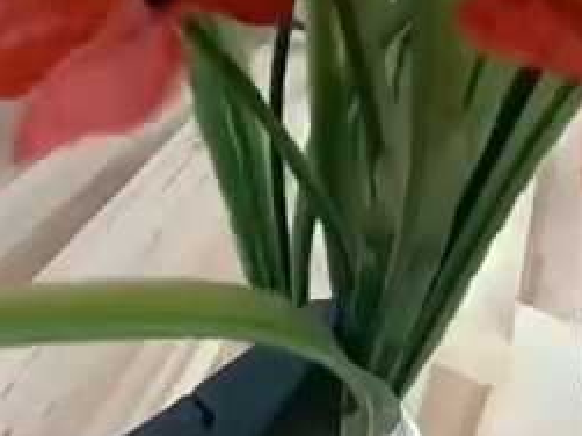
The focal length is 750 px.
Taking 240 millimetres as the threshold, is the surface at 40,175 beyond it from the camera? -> Yes
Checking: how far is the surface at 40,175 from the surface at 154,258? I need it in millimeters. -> Approximately 77 millimetres
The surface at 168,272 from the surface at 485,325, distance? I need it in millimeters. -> Approximately 165 millimetres
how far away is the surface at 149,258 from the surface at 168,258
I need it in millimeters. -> Approximately 9 millimetres
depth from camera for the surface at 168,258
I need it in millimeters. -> Approximately 376 millimetres
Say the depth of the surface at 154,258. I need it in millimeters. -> Approximately 374 millimetres
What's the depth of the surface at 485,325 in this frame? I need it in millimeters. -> Approximately 390 millimetres
